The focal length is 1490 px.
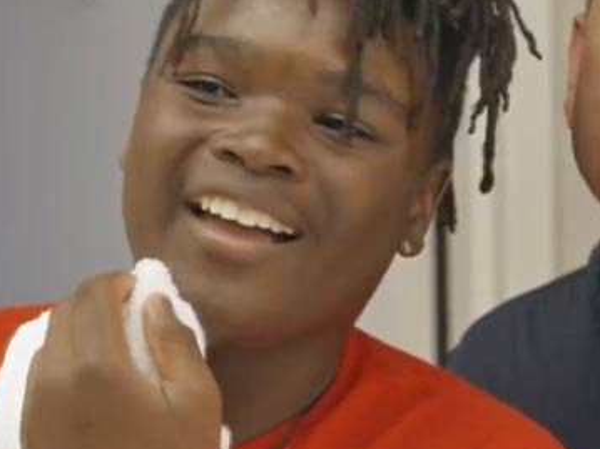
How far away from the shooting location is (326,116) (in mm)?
774

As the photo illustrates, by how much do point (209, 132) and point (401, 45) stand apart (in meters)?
0.11

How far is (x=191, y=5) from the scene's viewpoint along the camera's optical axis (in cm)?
80

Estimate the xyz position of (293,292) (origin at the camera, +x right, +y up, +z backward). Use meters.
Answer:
(0.00, -0.04, -0.77)

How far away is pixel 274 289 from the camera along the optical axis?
2.51ft

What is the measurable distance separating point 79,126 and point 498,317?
801mm

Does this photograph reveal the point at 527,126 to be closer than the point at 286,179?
No

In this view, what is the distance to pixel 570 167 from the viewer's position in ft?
5.04

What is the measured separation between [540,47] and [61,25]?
65cm

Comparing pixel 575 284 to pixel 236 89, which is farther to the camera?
pixel 575 284

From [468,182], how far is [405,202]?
0.69 metres

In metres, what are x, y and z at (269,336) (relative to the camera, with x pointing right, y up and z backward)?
(-0.02, -0.06, -0.79)

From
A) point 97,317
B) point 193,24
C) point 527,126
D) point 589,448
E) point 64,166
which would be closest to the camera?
point 97,317

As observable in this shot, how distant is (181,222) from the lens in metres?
0.77

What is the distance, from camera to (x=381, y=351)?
88cm

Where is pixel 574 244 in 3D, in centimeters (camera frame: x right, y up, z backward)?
(29, -2, -157)

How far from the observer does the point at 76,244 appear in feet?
6.15

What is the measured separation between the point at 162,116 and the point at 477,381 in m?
0.47

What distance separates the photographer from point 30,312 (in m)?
0.92

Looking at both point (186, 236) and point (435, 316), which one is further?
point (435, 316)

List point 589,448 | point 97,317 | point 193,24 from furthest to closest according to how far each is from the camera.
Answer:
1. point 589,448
2. point 193,24
3. point 97,317

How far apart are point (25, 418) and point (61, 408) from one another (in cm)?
3

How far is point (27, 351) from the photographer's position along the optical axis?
2.70ft
